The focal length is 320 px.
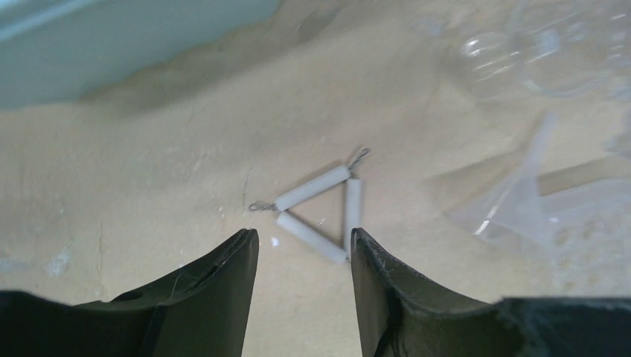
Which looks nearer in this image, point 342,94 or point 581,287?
point 342,94

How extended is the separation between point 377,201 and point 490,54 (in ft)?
0.424

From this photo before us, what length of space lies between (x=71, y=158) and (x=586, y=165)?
371 millimetres

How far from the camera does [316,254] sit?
23.7cm

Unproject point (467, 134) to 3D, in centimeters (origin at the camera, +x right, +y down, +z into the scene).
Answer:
(10.6, -3.4, 22.8)

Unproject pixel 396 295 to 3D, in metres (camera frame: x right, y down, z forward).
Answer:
(0.017, 0.026, 0.073)

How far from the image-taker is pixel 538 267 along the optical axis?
0.810 feet

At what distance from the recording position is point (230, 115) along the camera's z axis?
219mm

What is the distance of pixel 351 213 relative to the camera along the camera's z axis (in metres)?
0.231

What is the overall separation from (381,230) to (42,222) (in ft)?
0.796

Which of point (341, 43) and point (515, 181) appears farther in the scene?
point (515, 181)

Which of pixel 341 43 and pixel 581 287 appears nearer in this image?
pixel 341 43

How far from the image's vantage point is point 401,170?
9.06 inches

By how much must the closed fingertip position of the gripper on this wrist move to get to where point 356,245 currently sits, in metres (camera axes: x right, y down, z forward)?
(0.022, 0.001, -0.020)

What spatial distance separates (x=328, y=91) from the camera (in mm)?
219

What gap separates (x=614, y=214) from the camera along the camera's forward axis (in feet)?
0.797

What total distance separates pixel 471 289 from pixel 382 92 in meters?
0.166

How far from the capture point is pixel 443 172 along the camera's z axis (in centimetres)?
23.2

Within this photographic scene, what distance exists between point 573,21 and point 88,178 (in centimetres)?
35.4

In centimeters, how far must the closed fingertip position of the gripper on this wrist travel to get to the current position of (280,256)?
9.6

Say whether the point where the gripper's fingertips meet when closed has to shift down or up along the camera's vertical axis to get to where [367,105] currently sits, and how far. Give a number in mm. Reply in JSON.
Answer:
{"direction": "up", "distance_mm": 77}

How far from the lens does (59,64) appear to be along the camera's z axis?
0.204 m

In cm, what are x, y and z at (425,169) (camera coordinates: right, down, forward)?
(7.6, -0.8, 23.1)

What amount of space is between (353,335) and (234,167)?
159mm

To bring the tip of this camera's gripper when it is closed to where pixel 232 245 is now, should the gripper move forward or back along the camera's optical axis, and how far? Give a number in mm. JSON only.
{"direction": "back", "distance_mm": 32}
